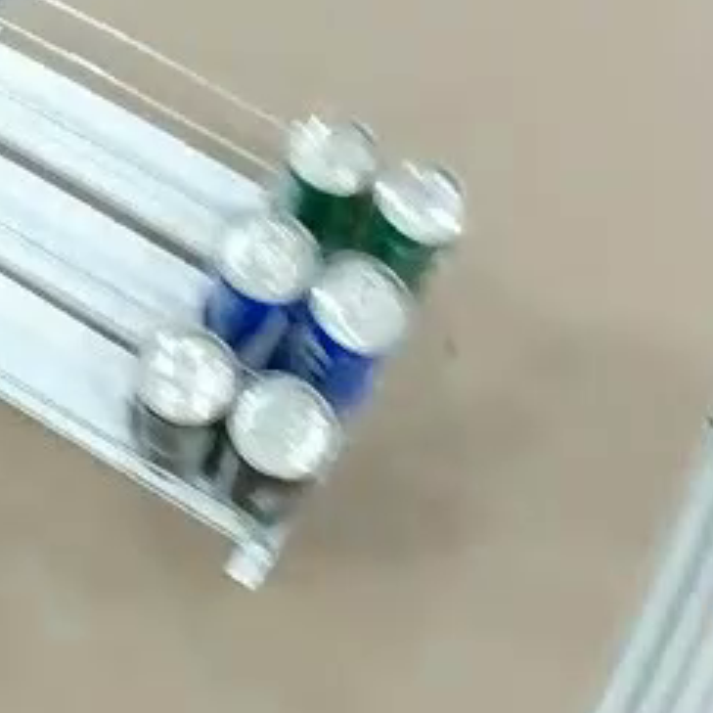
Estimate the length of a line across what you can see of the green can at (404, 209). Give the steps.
True span ~ 5.3 cm
Opposite edges: (373, 185), (451, 246)
Span in the image = sqrt((451 - 373)**2 + (246 - 185)**2) = 99 px
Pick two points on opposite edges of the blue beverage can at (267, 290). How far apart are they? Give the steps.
True span ~ 4.4 cm
Opposite edges: (216, 265), (295, 304)
Span in the image = sqrt((295 - 216)**2 + (304 - 265)**2) = 88 px
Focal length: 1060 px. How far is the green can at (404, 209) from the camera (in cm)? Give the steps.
Distance from the camera = focal length * true span / span in the image = 1060 * 5.3 / 99 = 56.7 cm
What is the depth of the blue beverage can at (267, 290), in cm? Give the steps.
Distance from the camera = focal length * true span / span in the image = 1060 * 4.4 / 88 = 53.0 cm
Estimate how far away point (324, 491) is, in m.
0.646
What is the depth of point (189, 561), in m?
0.626
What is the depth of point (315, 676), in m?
0.616
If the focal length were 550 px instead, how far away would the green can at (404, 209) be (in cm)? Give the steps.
Distance from the camera = focal length * true span / span in the image = 550 * 5.3 / 99 = 29.4 cm
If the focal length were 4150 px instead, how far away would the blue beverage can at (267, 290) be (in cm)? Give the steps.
Distance from the camera = focal length * true span / span in the image = 4150 * 4.4 / 88 = 207.5 cm
